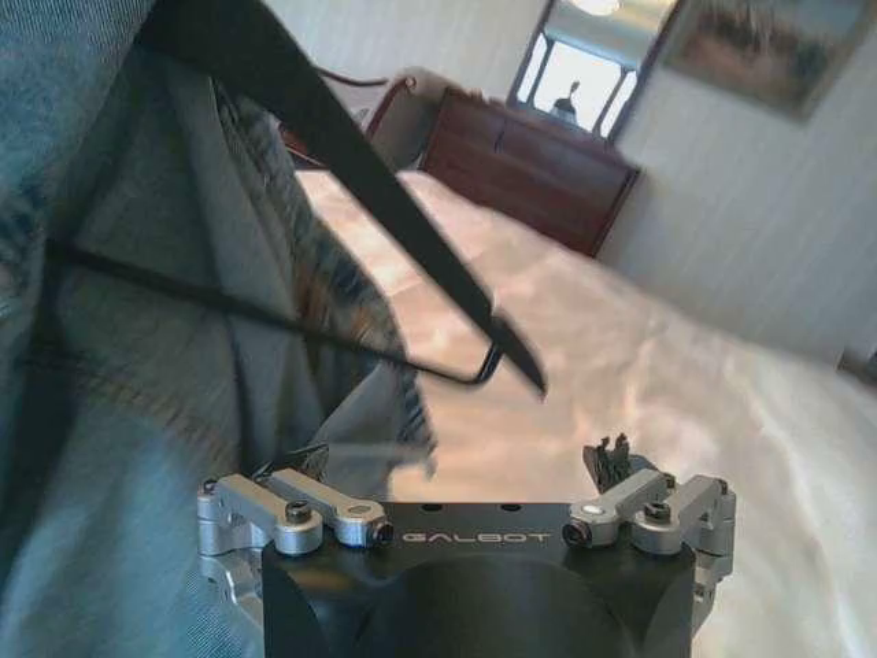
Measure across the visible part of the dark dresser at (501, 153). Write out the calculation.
Physical size ≈ 112.1 cm
Opposite edges: (436, 122), (619, 210)
Size in the image = sqrt((619 - 436)^2 + (210 - 122)^2) = 203 px
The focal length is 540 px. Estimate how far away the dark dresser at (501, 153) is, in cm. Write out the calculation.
Depth = focal length * physical size / size in the image = 540 * 112.1 / 203 = 298.2 cm
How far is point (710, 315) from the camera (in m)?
3.152
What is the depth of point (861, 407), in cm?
100.8
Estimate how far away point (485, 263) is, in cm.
106.7
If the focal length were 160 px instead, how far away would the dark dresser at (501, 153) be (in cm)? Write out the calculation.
Depth = focal length * physical size / size in the image = 160 * 112.1 / 203 = 88.4 cm
